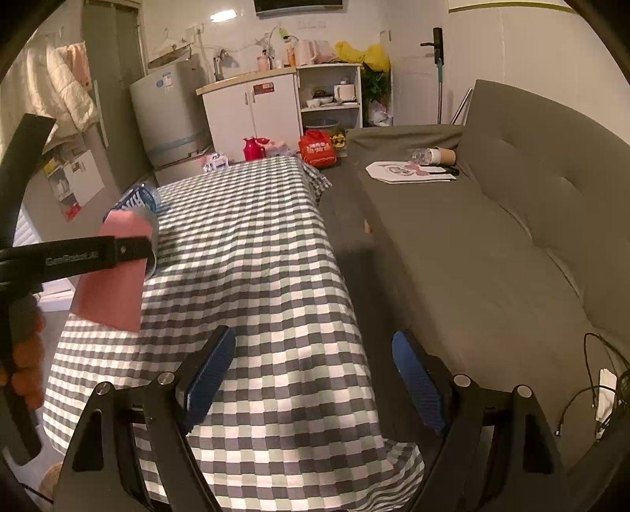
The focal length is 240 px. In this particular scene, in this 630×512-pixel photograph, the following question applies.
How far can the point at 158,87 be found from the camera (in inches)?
44.00

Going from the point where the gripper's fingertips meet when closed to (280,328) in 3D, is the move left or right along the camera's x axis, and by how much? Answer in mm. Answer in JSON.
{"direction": "left", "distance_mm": 30}

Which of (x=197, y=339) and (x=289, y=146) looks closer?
(x=197, y=339)

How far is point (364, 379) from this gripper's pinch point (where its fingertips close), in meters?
0.066

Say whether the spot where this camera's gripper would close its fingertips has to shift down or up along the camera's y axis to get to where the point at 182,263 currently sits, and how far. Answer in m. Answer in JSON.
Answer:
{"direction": "up", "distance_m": 0.038}

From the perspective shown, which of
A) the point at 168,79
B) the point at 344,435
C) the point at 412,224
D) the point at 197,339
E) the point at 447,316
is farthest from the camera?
the point at 168,79

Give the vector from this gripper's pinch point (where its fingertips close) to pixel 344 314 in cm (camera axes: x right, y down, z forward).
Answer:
(2.4, 0.6, 7.2)

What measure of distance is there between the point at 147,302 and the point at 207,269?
8.6cm

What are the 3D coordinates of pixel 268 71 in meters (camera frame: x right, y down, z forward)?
(-0.332, -1.384, 1.312)

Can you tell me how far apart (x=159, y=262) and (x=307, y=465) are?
29.2cm

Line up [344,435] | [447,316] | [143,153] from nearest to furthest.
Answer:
[344,435]
[447,316]
[143,153]

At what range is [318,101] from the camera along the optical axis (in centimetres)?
162.2

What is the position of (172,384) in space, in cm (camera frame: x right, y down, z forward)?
(-4.9, 4.2, 6.6)

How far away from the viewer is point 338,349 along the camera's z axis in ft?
0.574

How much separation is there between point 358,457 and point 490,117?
41.79 inches

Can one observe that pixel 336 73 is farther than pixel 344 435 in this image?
Yes

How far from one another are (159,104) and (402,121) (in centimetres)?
188.5

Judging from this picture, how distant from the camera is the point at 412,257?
1.781ft

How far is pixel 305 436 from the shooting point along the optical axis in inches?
5.10

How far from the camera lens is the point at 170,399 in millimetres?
60

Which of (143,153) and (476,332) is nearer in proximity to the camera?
(476,332)

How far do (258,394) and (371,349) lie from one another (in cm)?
64.2

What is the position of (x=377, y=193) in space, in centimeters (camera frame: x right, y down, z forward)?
(20.5, -23.3, 75.7)

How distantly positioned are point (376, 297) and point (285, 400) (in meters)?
0.771

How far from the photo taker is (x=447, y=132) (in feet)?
2.795

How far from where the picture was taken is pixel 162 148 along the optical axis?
1473mm

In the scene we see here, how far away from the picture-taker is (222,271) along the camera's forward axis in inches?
9.94
